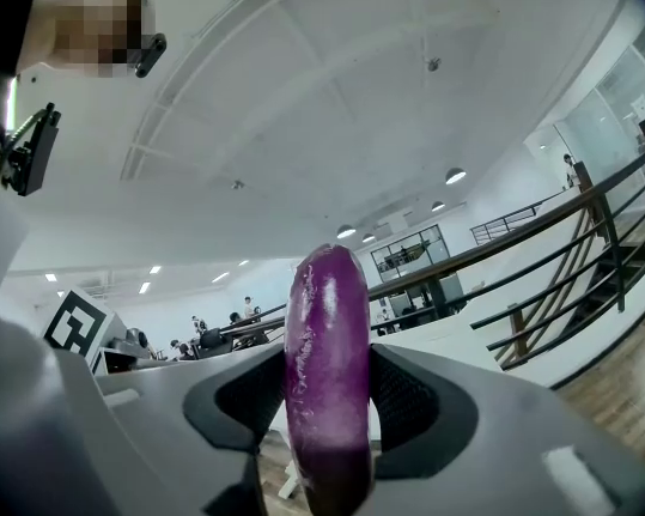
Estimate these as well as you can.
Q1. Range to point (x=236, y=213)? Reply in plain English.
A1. It's about 343 centimetres away.

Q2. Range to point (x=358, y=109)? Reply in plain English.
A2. It's about 255 centimetres away.

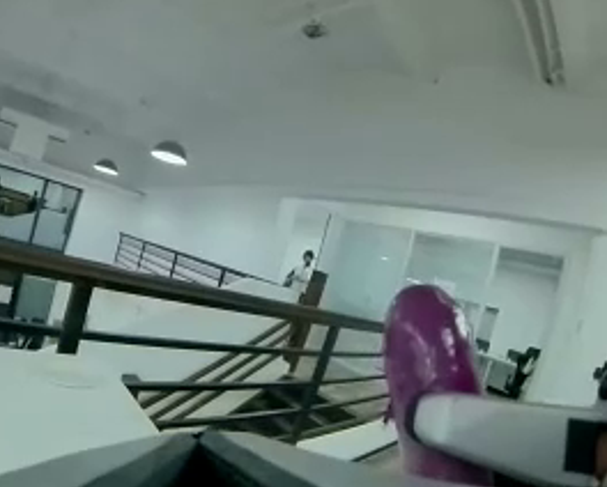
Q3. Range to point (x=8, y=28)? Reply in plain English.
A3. It's about 302 centimetres away.

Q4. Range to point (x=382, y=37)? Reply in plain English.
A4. It's about 347 centimetres away.

